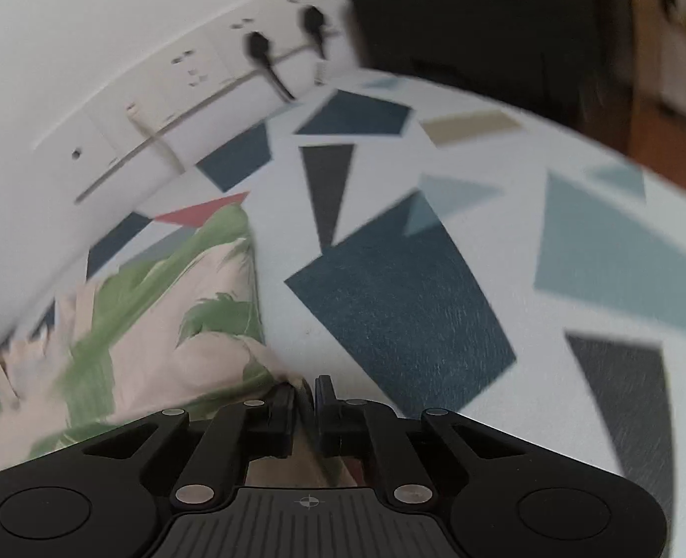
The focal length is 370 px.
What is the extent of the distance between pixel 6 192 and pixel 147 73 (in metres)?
0.233

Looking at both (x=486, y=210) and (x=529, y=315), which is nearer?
(x=529, y=315)

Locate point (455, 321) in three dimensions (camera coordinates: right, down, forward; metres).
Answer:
(0.061, 0.022, 0.193)

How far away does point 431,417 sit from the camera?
0.087 metres

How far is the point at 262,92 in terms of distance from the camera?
0.444 meters

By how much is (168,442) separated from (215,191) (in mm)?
338

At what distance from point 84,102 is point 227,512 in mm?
464

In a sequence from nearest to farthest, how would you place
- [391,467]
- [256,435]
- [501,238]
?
[391,467] → [256,435] → [501,238]

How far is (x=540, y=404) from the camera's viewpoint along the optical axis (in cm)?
15.0

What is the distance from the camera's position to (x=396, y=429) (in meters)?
0.082

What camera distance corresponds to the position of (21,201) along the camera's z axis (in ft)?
1.083

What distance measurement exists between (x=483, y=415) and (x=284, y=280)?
155 mm

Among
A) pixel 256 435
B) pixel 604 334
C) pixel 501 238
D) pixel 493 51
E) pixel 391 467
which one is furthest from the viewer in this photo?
pixel 493 51

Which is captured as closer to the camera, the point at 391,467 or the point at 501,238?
the point at 391,467

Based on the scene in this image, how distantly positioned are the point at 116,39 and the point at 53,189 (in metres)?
0.202

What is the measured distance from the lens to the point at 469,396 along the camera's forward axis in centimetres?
16.5

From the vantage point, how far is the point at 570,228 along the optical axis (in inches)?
7.95

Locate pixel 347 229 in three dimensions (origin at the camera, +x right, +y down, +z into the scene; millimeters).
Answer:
(4, -35, 263)

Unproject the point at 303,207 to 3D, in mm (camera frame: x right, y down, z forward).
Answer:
(-31, -57, 295)

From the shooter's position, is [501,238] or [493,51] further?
[493,51]

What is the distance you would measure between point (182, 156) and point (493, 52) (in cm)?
38.7

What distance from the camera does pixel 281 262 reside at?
26.4 centimetres

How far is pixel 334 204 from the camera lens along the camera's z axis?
28.5 cm
